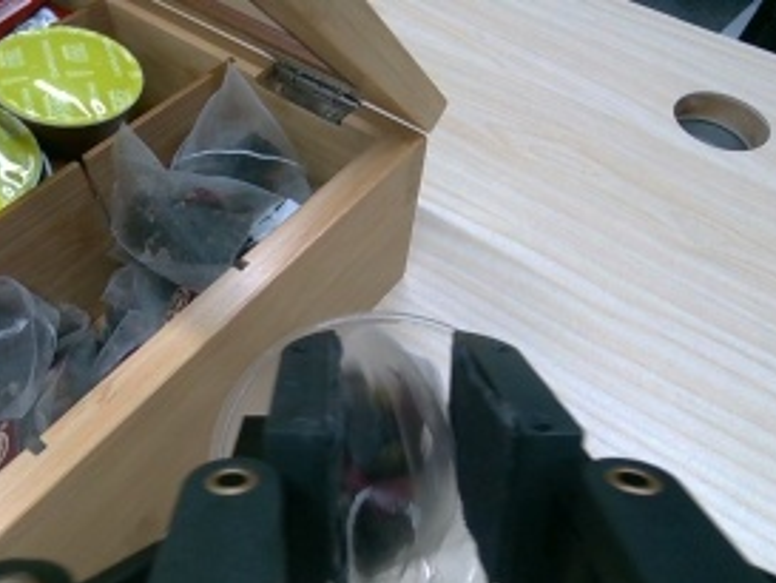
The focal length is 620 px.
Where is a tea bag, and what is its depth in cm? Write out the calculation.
Pixel: (237, 146)
Edges: (200, 114), (305, 176)
Span in pixels = sqrt((305 - 200)**2 + (176 - 114)**2) = 122 px
True span ~ 4.1 cm
Distance = focal length * true span / span in pixels = 620 * 4.1 / 122 = 20.8 cm
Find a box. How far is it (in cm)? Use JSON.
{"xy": [72, 507], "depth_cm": 14.9}
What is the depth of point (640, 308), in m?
0.263
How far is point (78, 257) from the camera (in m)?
0.214
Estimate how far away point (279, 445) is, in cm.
7.1
